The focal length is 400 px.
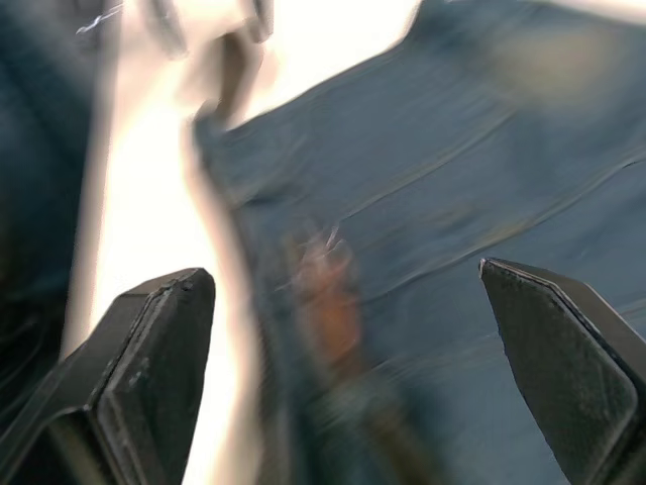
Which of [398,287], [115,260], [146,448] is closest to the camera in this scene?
[146,448]

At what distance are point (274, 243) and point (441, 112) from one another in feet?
0.513

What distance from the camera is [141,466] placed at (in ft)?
0.198

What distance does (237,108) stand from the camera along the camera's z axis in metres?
0.365

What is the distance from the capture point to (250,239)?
10.51 inches

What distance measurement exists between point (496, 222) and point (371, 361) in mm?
104

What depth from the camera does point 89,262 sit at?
0.975 feet

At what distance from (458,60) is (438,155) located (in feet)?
0.386

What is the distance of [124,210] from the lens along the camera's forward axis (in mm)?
321

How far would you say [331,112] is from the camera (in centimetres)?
32.8

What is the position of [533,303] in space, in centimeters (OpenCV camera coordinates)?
(4.3, 1.3, 7.9)

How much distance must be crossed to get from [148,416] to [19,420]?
0.017 meters

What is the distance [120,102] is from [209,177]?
0.177m

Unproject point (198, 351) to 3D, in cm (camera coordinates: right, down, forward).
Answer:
(-2.7, 2.5, 8.6)

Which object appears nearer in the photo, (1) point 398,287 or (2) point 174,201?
(1) point 398,287

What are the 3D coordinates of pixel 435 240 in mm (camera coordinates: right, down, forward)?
(64, 2, 222)

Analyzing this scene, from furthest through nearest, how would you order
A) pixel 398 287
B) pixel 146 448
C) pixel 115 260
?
pixel 115 260 → pixel 398 287 → pixel 146 448

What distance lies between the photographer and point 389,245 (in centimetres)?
23.0

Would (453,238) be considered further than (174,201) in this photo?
No

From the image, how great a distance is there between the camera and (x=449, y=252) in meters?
0.216

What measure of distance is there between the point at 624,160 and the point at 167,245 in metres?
0.299

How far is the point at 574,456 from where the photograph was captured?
0.068 m

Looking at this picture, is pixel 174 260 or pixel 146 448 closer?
pixel 146 448
